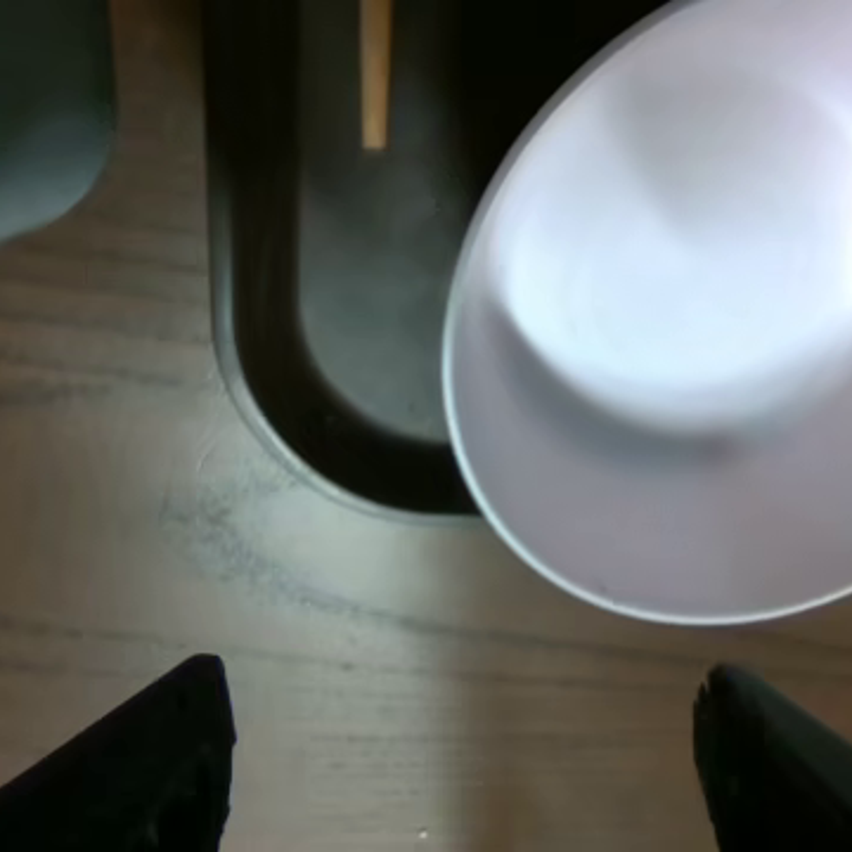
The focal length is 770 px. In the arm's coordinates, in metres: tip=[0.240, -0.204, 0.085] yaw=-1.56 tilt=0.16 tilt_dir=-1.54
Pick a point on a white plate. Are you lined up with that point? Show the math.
White plate: pixel (694, 531)
Spot straight below the gripper: (401, 400)
Gap right in the image ≈ 0.063 m
Gap up in the image ≈ -0.025 m
Image right, in the arm's axes = (cos(yaw), sin(yaw)) = (cos(-1.56), sin(-1.56)) = (0.011, -1.000)
Image up, in the arm's axes = (-sin(yaw), cos(yaw)) = (1.000, 0.011)
Move = gap right * image right + gap up * image up = 0.063 * (0.011, -1.000) + (-0.025) * (1.000, 0.011) = (-0.024, -0.063) m
Goal = tip + move = (0.240, -0.204) + (-0.024, -0.063) = (0.216, -0.267) m
Length of the move = sqrt((-0.024)^2 + (-0.063)^2) = 0.067 m
Lined up (within 0.02 m)? 0.067 >= 0.02, so no
